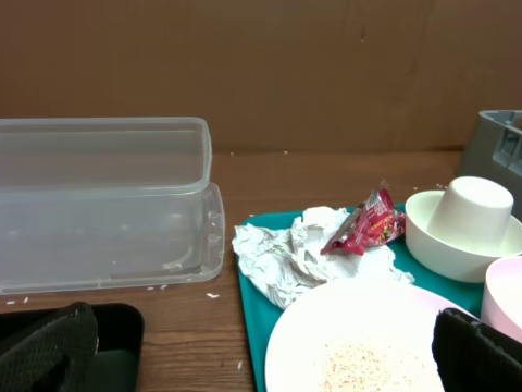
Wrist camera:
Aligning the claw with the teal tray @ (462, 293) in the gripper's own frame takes 18.9 centimetres right and 16.0 centimetres down.
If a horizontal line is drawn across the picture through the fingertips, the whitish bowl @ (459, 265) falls above it.
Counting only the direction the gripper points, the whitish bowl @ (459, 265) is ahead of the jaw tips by 19.7 centimetres.
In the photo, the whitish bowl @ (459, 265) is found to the right of the gripper.
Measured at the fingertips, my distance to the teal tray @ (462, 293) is 31.3 centimetres.
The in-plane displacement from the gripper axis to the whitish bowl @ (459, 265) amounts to 18.0 centimetres right and 13.0 centimetres down.
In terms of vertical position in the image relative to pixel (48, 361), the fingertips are further up.
